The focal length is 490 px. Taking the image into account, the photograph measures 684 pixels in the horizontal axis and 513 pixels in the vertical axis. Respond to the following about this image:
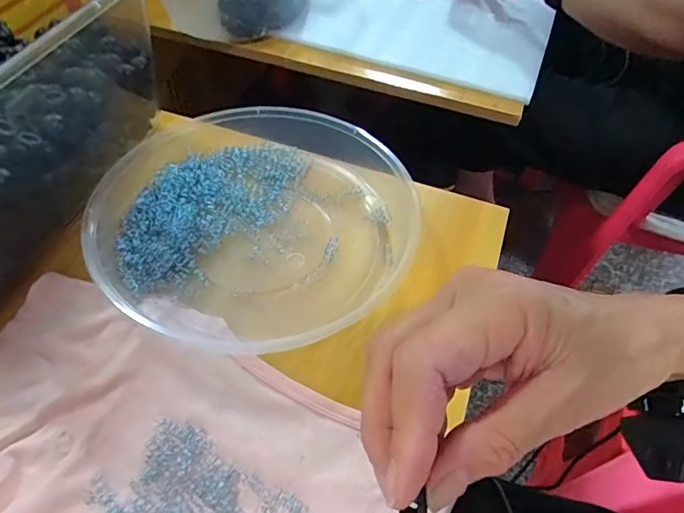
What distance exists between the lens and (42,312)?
334 mm

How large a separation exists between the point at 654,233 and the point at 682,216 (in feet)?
0.13

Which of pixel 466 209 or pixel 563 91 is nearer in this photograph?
pixel 466 209

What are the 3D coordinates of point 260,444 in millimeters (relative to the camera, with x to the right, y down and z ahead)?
(-49, 113, 292)

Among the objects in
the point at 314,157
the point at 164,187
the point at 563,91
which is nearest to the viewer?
the point at 164,187

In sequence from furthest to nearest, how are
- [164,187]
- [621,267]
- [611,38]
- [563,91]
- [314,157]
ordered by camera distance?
1. [621,267]
2. [563,91]
3. [611,38]
4. [314,157]
5. [164,187]

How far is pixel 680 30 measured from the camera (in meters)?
0.49

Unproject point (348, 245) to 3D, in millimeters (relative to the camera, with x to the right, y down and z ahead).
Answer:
(5, -8, 374)

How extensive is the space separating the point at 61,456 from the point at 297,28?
0.55 metres

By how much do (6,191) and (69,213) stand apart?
73 mm

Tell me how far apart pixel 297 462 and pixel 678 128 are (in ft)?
2.07

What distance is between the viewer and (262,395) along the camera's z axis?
0.31m

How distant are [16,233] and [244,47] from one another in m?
0.39

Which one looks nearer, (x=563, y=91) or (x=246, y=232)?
(x=246, y=232)

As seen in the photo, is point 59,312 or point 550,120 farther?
point 550,120

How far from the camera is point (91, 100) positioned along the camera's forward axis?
0.35 meters

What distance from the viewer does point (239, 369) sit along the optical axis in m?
0.32

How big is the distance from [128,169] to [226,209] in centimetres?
8.2

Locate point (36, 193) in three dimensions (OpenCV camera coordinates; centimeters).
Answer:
(-21.2, -4.4, 33.9)

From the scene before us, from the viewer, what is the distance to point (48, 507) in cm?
26.6

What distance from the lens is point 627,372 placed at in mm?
181

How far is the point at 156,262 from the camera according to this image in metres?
0.35

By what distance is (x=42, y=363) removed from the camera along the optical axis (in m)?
0.31
